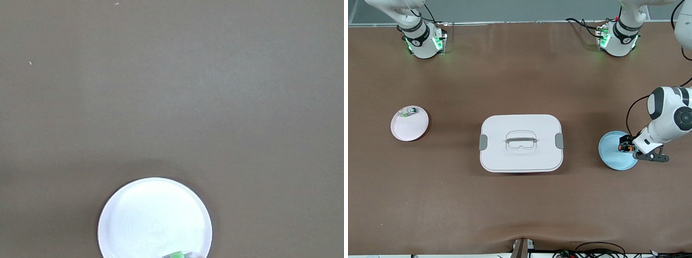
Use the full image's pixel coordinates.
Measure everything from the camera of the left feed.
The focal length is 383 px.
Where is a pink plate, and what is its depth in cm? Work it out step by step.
Pixel: (142, 219)
Endpoints: (97, 233), (212, 233)
Apparent size = 212 - 97 = 115 px
True size ≈ 18.6 cm
Depth = focal length · true size / apparent size = 383 · 18.6 / 115 = 61.9 cm
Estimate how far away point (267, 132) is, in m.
0.615
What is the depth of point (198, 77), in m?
0.609
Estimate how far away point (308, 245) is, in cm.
63.0
